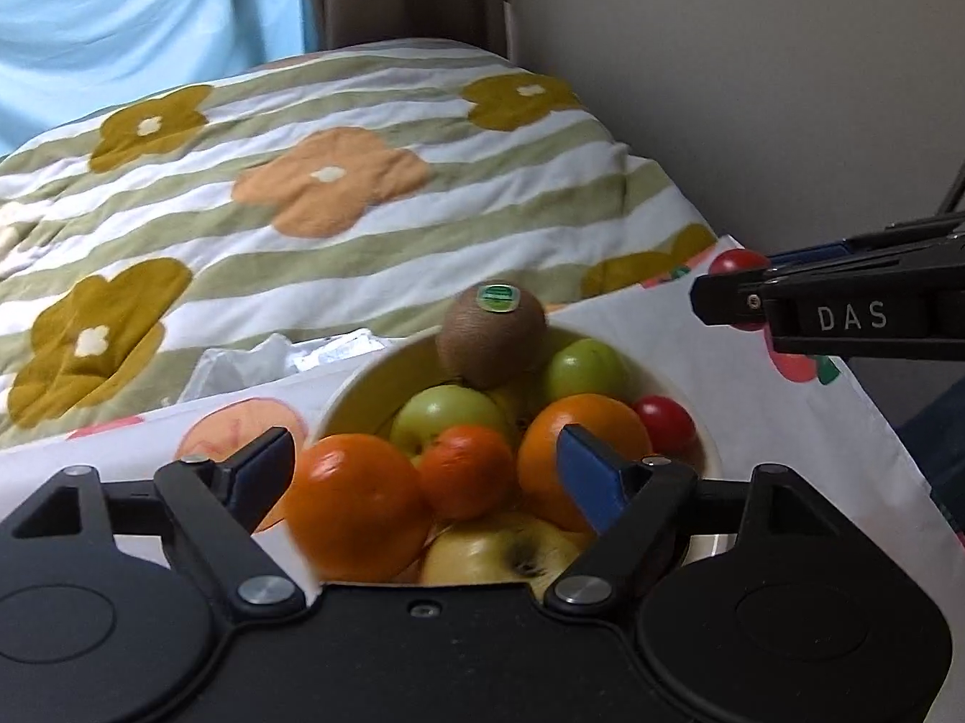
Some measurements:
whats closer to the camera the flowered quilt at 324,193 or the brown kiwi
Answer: The brown kiwi.
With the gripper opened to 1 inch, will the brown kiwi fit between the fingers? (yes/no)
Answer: No.
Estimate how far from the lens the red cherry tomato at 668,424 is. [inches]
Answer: 9.3 inches.
